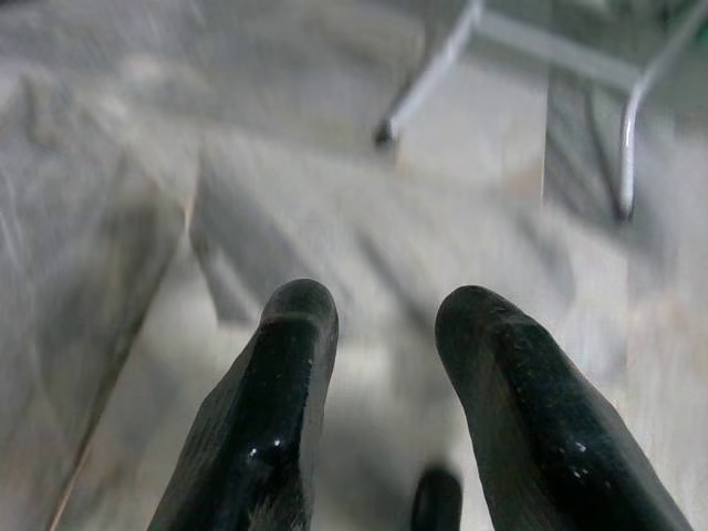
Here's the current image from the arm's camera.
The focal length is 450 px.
Query: Does the table legs at (431, 79) or the spot at pixel (174, 246) sit farther from the camera? Format: JSON
Result: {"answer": "table legs at (431, 79)"}
Query: Depth to the spot at pixel (428, 272), please. (in cm) Format: JSON
Result: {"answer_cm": 74.9}
Query: Which has the larger distance to the camera, the spot at pixel (40, 252) or the spot at pixel (637, 323)? Format: JSON
Result: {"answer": "spot at pixel (637, 323)"}
Query: does the camera sit more than 100 centimetres from the spot at pixel (241, 282)
Format: JSON
Result: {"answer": false}
Query: Has the spot at pixel (368, 144) got more than 200 centimetres of space between it and the camera? Format: JSON
Result: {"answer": false}
Query: Distance of the spot at pixel (386, 102) from the lens? (in cm) Format: JSON
Result: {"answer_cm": 83.4}
